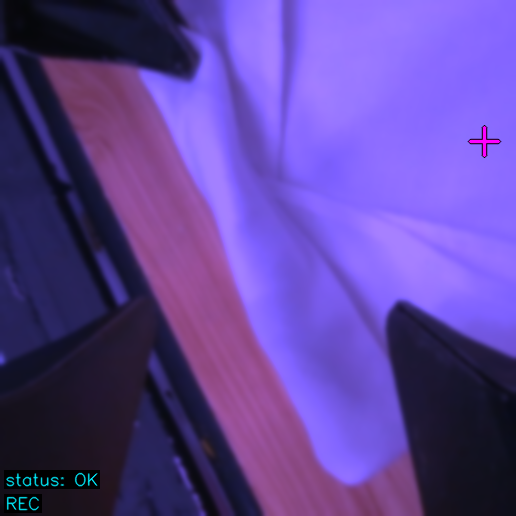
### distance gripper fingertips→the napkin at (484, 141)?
4 inches

